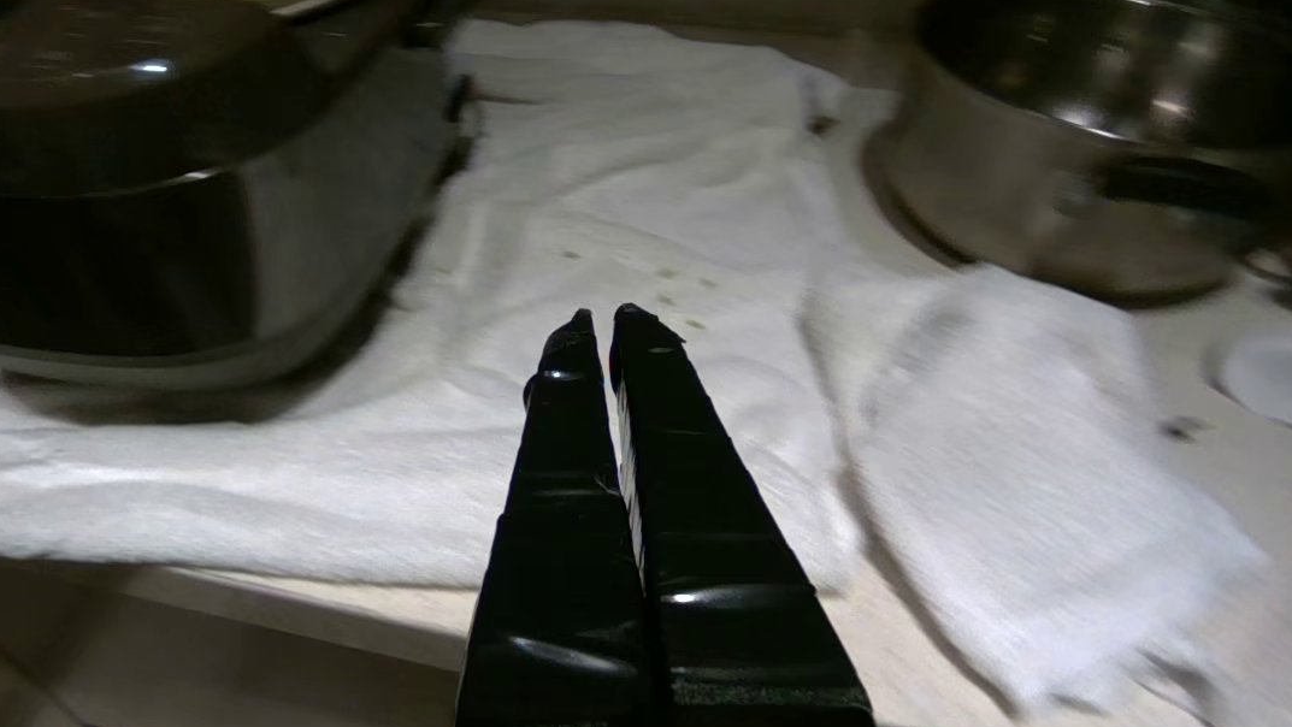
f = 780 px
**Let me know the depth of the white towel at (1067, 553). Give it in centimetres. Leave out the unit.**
31.0

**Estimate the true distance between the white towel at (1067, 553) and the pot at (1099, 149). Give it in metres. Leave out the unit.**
0.227

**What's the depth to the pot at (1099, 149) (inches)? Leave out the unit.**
15.9

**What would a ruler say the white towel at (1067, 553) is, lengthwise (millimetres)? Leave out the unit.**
203

